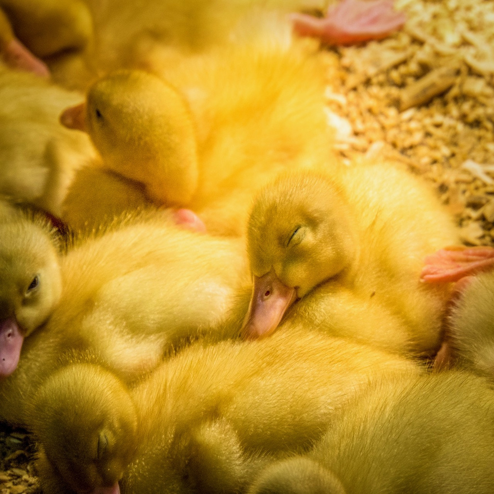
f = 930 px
Say the depth of the blurred duckling in background located at (x=209, y=127). In centimeters, please. Digits only.
=> 29.4
In this picture, how far from the camera is point (x=467, y=9) (centimeters)? Digits only.
=> 34.7
Give me the depth of point (x=177, y=400). In centimeters, please. Digits only.
=> 23.3
10 cm — is point (x=206, y=124) closer than that to the camera? Write 1 for yes and 0 for no.
=> 0
So how far away from us is point (x=485, y=306) in this picture (centimeters)? Digits only.
=> 24.7
Distance of the blurred duckling in background located at (x=209, y=127) relative to point (x=177, y=400) (centimeters)? Digits only.
=> 9.7
